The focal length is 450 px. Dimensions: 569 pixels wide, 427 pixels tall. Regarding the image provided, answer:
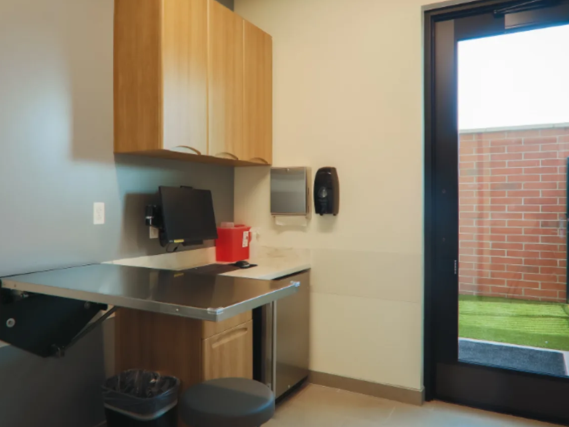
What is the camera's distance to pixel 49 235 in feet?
6.99

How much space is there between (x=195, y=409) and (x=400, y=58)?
2433 millimetres

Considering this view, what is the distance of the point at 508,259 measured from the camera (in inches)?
112

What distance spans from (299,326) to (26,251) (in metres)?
1.77

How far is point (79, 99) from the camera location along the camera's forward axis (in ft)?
7.42

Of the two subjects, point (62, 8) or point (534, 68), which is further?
point (534, 68)

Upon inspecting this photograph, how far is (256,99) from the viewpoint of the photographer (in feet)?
10.5

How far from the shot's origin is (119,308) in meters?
2.52

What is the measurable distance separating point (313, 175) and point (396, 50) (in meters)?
1.01

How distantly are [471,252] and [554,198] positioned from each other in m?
0.57

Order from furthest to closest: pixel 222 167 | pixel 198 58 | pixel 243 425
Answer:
pixel 222 167 → pixel 198 58 → pixel 243 425

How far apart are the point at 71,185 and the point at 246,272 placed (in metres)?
1.15

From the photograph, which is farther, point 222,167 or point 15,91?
point 222,167

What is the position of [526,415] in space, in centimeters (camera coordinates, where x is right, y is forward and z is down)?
(147, 279, 123)

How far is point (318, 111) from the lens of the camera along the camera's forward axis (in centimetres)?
324

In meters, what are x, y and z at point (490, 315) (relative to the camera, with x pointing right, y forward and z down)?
(1.32, 2.92, 0.65)

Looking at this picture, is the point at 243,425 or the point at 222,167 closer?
the point at 243,425

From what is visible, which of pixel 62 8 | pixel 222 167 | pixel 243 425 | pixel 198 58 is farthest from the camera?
pixel 222 167

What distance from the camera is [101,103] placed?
2379 millimetres

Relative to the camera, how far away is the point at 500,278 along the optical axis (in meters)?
2.88

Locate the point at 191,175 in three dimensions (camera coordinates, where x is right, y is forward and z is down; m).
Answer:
(-0.64, 3.07, -0.26)

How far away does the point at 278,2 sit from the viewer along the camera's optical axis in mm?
3354

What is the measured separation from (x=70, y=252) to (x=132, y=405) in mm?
807
